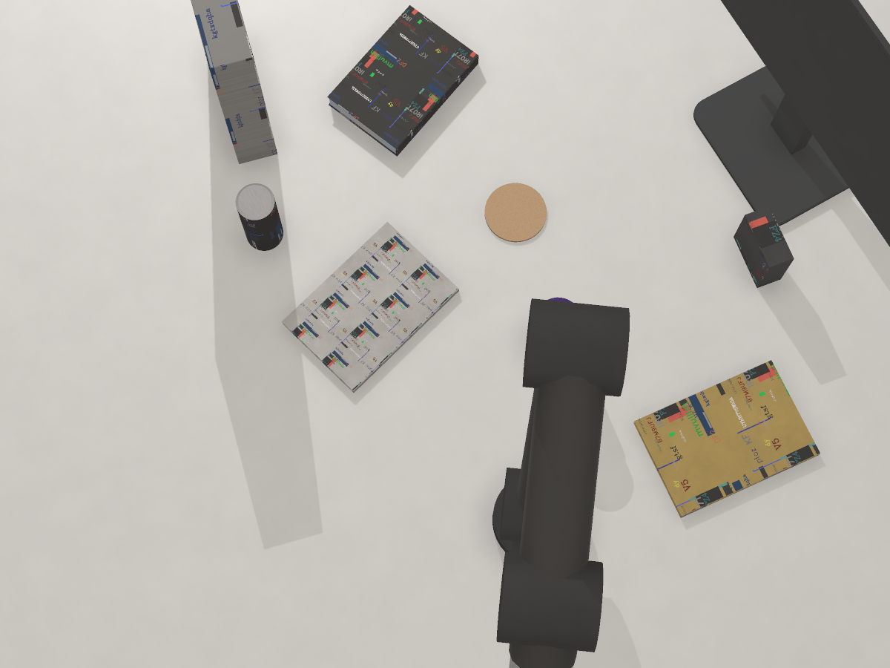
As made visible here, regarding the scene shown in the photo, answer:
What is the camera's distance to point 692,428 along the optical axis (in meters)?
2.21

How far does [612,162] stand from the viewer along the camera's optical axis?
2328 mm

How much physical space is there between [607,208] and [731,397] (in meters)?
0.33

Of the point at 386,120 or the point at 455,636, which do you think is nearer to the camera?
the point at 455,636

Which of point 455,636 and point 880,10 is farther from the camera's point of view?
point 880,10

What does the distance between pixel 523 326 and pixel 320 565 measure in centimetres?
43.6

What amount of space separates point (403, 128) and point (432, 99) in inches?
2.42

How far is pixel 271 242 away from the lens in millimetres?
2258

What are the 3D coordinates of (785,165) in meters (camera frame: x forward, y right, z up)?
(2.317, 0.491, 0.244)

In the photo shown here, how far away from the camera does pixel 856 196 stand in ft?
7.10

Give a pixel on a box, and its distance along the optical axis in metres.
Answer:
(235,77), 2.066 metres

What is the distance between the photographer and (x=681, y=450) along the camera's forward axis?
86.57 inches

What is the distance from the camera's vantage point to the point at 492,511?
85.99 inches

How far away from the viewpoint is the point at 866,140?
2053 millimetres

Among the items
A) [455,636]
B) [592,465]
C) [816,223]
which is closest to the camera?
[592,465]

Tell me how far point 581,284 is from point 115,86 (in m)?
0.74

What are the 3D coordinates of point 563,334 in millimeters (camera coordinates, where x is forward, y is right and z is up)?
(1648, 121, 0)

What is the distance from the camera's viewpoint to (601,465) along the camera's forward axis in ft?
7.22
